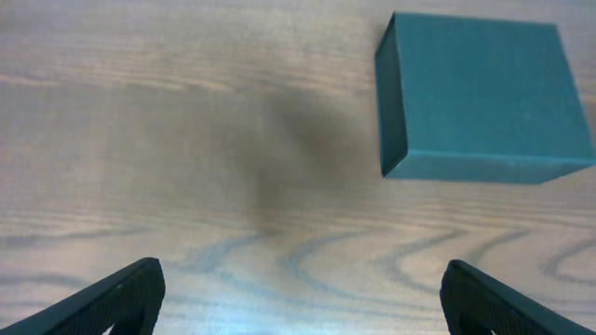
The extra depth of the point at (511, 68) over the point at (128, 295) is 253 mm.
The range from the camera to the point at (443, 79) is 324 mm.
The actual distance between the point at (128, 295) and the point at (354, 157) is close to 320 mm.
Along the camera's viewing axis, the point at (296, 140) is 379 mm out.
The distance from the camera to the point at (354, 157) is 377 mm.
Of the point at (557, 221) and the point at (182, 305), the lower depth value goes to the point at (182, 305).
